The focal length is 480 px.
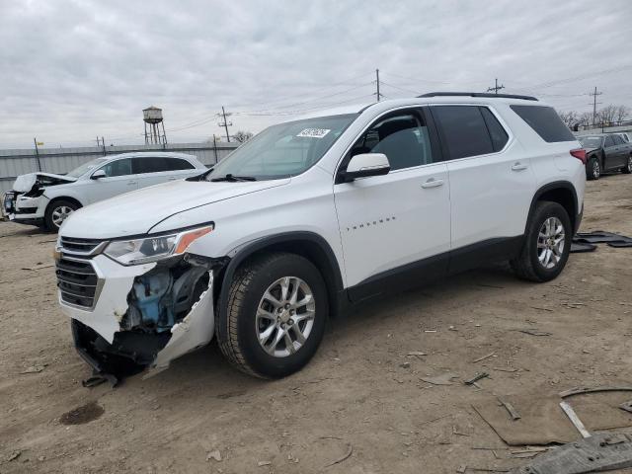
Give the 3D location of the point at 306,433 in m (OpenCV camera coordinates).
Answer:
(-0.05, 1.08, 2.65)

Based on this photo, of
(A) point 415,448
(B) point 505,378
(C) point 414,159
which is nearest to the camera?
(A) point 415,448

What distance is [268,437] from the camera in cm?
263

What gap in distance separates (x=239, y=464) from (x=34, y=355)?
2.44 m

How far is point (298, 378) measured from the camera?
3.24m

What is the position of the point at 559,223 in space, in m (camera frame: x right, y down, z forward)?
(2.54, -0.14, 5.02)

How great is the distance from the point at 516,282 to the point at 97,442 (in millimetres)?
4145

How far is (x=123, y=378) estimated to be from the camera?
338 centimetres

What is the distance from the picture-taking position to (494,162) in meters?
4.39

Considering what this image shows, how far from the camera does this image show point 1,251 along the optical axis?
30.0ft

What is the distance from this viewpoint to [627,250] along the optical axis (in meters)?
6.22

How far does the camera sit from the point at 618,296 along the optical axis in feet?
14.9

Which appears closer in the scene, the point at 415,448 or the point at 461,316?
the point at 415,448

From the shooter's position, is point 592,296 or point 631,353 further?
point 592,296

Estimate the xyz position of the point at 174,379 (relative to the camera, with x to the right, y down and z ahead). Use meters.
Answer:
(-0.99, 1.00, 3.38)

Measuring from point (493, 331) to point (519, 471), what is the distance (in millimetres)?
1765

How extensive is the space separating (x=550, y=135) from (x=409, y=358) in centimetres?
306

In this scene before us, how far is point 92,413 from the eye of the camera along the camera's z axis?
9.85 ft

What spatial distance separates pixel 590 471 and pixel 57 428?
9.39 ft

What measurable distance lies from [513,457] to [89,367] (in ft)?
9.71

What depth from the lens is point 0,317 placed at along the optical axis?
4.92 metres

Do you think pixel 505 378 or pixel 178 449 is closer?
pixel 178 449

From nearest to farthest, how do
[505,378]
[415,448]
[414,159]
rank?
1. [415,448]
2. [505,378]
3. [414,159]
